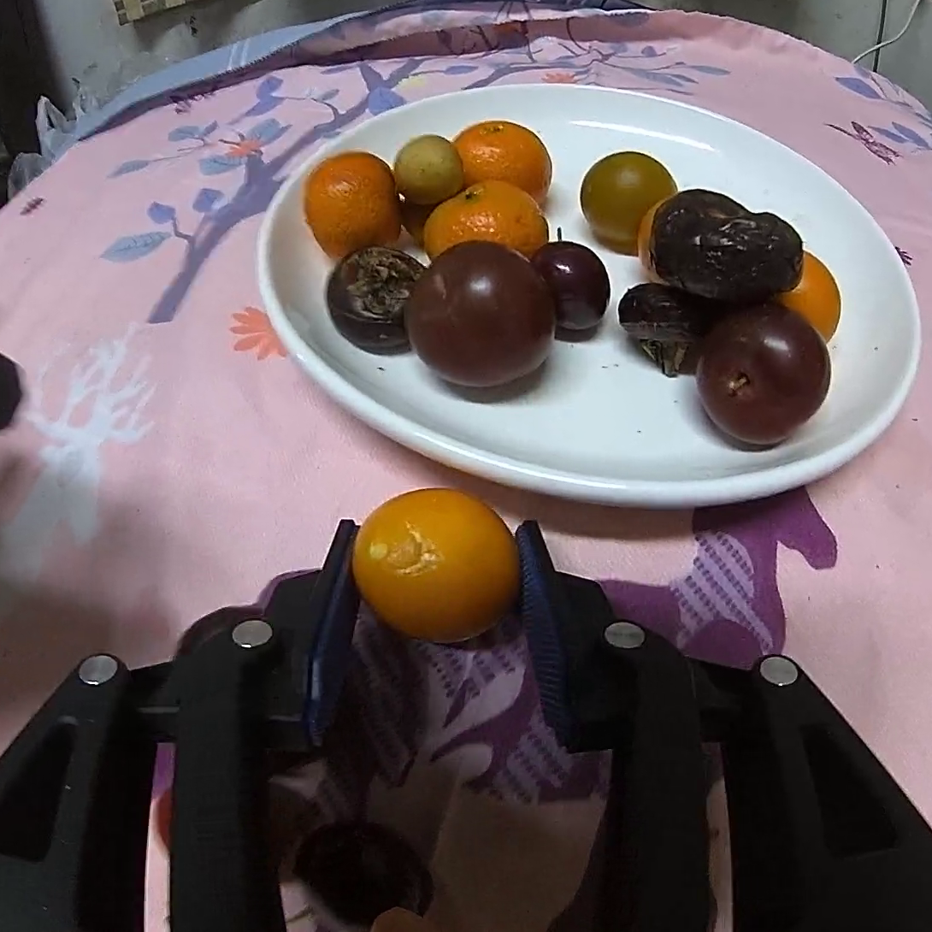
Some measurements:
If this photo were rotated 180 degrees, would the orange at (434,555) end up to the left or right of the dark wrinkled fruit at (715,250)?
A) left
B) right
B
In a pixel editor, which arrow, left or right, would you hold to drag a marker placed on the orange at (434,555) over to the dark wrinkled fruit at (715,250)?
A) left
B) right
B
